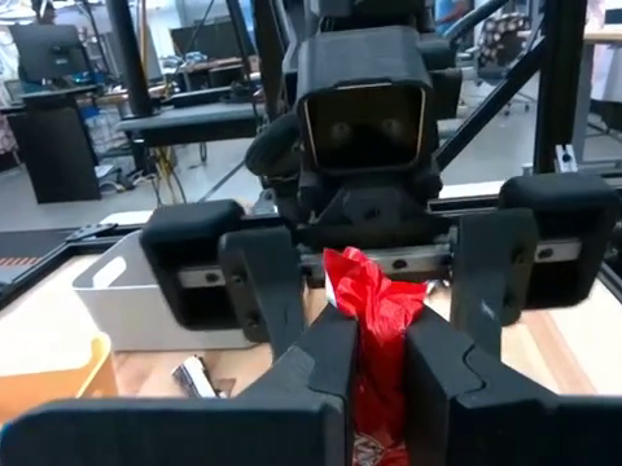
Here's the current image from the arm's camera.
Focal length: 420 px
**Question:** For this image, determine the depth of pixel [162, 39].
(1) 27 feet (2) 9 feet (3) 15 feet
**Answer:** 3

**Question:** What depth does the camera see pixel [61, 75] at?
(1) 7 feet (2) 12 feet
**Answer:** 2

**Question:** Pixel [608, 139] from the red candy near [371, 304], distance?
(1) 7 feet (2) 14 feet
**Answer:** 2

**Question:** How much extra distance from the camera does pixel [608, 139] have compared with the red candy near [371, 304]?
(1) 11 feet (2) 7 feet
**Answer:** 1

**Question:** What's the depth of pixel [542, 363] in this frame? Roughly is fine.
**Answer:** 1 foot

